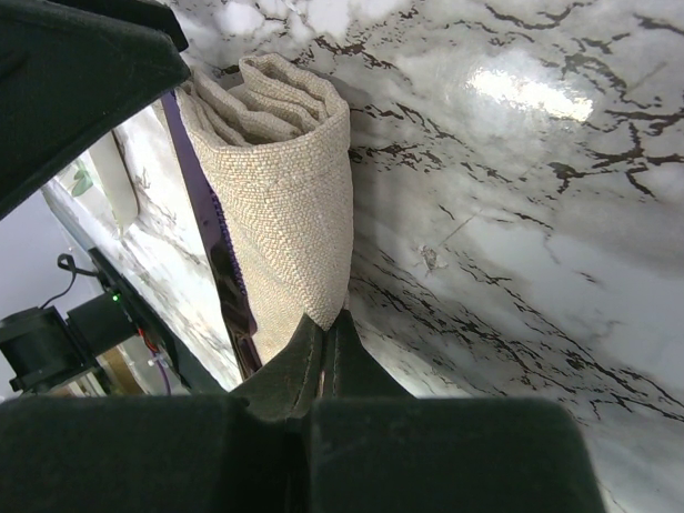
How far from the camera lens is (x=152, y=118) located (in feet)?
0.680

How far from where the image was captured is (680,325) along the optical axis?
0.075 meters

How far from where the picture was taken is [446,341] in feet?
0.410

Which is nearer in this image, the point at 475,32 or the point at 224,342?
the point at 475,32

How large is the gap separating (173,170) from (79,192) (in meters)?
0.189

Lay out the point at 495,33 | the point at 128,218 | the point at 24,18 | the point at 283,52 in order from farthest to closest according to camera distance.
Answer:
the point at 128,218 > the point at 283,52 > the point at 24,18 > the point at 495,33

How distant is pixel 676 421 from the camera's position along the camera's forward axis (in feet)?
0.276

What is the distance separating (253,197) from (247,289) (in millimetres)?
66

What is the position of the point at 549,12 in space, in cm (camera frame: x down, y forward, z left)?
(-3.8, 6.8, -3.3)

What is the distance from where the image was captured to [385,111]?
0.101m

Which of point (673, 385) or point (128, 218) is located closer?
point (673, 385)

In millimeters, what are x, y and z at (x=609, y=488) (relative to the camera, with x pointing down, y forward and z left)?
(58, 106, -67)

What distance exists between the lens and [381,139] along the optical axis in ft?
0.350

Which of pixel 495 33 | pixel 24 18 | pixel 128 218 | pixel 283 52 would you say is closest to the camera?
pixel 495 33

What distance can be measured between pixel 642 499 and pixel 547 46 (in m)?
0.103

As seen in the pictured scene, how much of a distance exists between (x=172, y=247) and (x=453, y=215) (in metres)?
0.234

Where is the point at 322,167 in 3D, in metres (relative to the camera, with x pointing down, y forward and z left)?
(-0.019, 0.095, 0.004)

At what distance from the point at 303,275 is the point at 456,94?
0.180 ft

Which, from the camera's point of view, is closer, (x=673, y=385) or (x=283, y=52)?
(x=673, y=385)

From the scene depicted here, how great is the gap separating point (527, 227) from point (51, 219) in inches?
31.41

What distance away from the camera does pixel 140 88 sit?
11.4cm

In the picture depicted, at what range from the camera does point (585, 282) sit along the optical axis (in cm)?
8.5

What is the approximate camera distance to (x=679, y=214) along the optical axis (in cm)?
6.7
